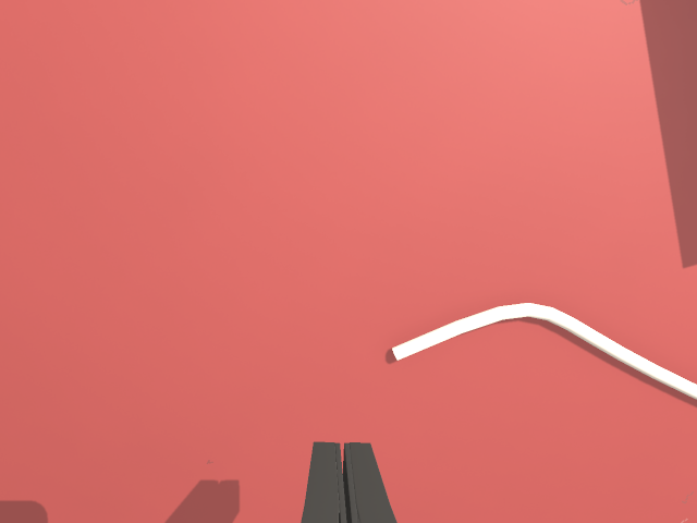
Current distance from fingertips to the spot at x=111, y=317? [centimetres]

Something like 11.1 centimetres.

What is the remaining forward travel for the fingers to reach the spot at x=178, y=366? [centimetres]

I'd say 7.5 centimetres.

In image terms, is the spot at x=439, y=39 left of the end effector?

No.

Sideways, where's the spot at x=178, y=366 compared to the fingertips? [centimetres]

5.7 centimetres left, roughly.

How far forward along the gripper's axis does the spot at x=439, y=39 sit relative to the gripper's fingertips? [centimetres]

About 7.5 centimetres along the axis.

